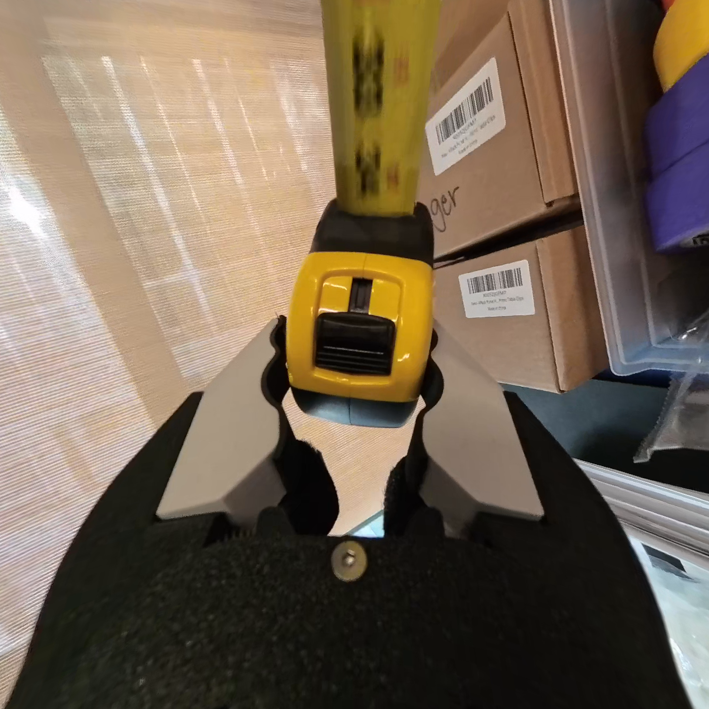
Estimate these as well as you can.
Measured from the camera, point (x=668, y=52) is 10.6 centimeters away.
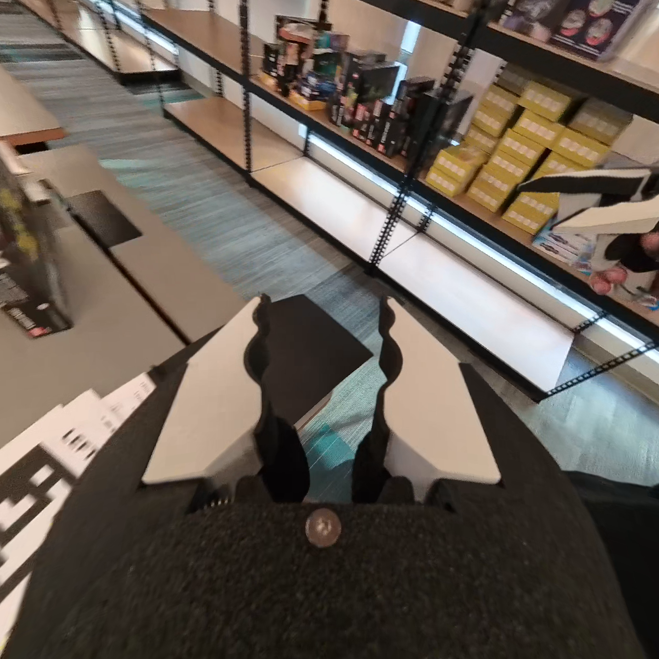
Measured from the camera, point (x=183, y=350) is 62.8 centimeters away.
